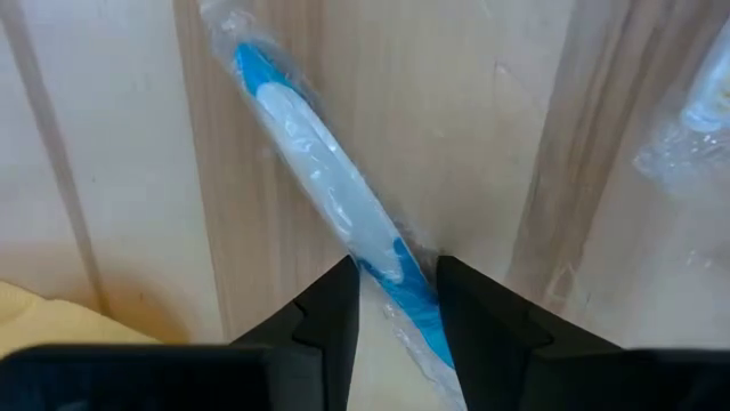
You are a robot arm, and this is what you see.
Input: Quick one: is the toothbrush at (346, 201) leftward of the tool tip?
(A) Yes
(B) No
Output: A
